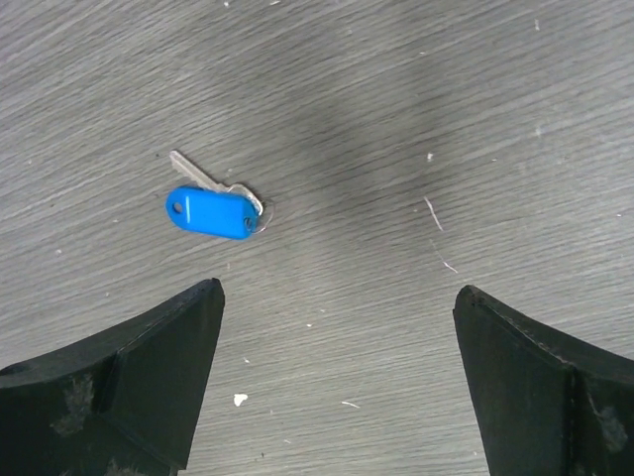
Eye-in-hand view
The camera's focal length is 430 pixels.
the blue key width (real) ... 0.8 in
